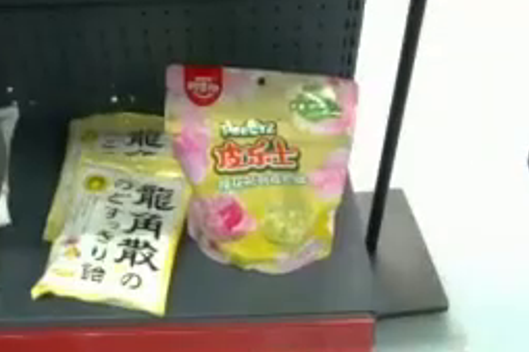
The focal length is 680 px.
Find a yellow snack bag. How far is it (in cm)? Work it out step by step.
Pixel: (259, 123)
Edge pixels: (180, 164), (346, 178)
Span in pixels = √((346 - 180)² + (178 - 164)²) = 167 px
Real span ≈ 15.3 cm
Distance = focal length · real span / span in pixels = 680 · 15.3 / 167 = 62.3 cm
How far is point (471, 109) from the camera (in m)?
1.619
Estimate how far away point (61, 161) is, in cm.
80.2
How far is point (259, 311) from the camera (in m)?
0.657
